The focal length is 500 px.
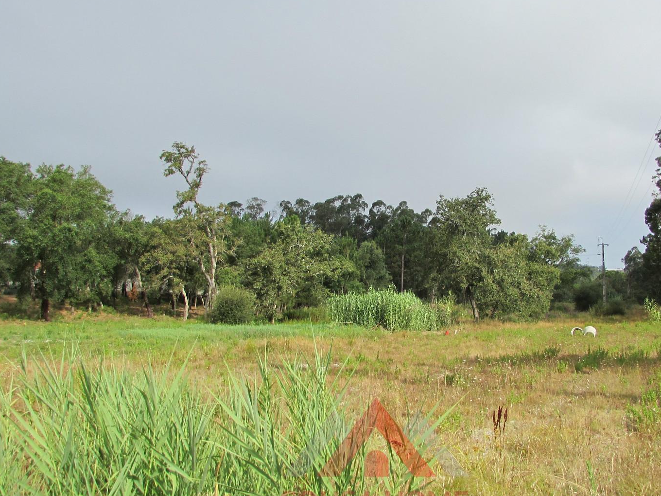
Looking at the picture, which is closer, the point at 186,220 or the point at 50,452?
the point at 50,452

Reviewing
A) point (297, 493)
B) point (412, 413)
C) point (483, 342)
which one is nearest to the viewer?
point (297, 493)

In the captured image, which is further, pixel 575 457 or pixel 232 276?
pixel 232 276

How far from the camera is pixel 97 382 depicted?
2702 mm

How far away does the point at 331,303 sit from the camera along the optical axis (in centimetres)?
2561

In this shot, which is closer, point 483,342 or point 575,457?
point 575,457

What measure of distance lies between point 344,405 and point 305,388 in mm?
243

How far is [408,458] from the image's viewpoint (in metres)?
2.32

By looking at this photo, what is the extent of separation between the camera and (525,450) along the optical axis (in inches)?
164

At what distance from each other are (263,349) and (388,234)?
62.6m

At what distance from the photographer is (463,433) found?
4.68m

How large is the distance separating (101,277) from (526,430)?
39.8 metres

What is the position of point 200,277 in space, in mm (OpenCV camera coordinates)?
(-10642, 2519, 42837)

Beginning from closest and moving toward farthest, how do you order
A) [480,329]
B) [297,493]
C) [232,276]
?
[297,493]
[480,329]
[232,276]

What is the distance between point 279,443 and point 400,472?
1.91ft

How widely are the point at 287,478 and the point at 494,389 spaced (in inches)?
223

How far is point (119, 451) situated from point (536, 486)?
254 cm

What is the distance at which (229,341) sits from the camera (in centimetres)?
1486

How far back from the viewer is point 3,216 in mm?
36503

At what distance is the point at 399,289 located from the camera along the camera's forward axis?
228 ft

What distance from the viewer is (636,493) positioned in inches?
110

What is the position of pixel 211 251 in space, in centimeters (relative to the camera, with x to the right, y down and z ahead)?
(-850, 26, 3713)

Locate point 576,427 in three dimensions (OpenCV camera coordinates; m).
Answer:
(2.50, 1.82, 4.89)
